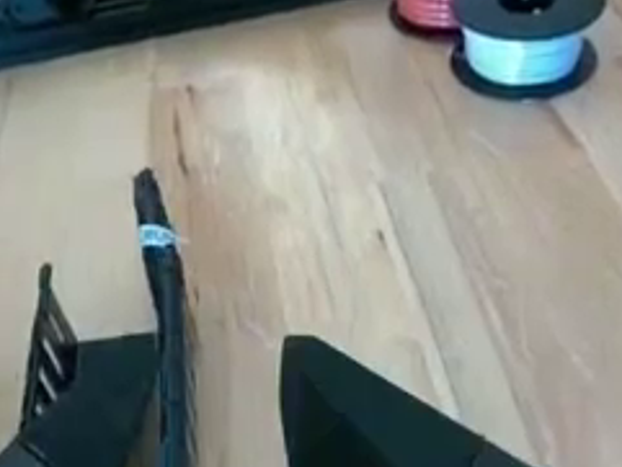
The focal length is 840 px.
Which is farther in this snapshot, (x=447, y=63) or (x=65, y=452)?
(x=447, y=63)

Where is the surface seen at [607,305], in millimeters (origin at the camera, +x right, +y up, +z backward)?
(106, -26, -333)

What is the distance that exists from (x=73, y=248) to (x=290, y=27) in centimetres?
20.1

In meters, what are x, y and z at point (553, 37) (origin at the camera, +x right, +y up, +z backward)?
(0.107, 0.090, -0.407)

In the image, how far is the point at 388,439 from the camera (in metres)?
0.078

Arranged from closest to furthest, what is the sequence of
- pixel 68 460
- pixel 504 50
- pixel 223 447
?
pixel 68 460, pixel 223 447, pixel 504 50

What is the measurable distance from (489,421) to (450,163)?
0.137 m

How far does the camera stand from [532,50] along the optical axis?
41.2 cm

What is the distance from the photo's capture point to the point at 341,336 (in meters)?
0.331

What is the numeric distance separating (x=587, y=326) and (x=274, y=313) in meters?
0.114

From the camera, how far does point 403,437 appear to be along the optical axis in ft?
0.257

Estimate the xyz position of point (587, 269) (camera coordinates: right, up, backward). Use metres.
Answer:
(0.103, -0.014, -0.346)

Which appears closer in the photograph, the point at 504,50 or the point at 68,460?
the point at 68,460

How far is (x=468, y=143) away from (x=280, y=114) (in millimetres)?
95

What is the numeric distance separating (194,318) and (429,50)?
21.2 cm

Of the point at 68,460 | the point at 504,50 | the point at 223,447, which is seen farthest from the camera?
the point at 504,50

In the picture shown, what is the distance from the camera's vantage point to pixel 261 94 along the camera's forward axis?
0.454 metres

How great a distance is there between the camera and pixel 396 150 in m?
0.408

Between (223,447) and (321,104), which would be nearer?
(223,447)

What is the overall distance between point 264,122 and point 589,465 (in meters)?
0.226

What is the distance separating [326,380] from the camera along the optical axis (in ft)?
0.301

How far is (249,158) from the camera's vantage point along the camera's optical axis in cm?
41.4

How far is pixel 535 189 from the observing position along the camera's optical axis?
14.98 inches
